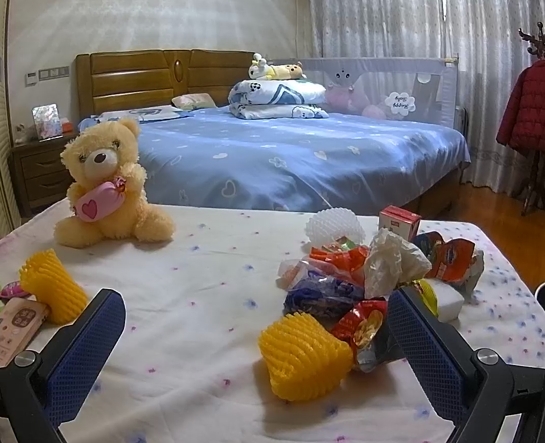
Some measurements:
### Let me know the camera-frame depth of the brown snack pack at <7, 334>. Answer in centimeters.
The camera sees the brown snack pack at <7, 334> at a depth of 23.0 centimeters.

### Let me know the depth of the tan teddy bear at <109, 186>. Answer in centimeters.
The camera sees the tan teddy bear at <109, 186> at a depth of 39.5 centimeters.

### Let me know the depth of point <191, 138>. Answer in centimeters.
The camera sees point <191, 138> at a depth of 99.7 centimeters.

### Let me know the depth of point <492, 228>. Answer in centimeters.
The camera sees point <492, 228> at a depth of 157.4 centimeters.

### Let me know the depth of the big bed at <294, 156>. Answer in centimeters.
The camera sees the big bed at <294, 156> at a depth of 67.8 centimeters.

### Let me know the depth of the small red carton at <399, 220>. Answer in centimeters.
The camera sees the small red carton at <399, 220> at a depth of 37.3 centimeters.

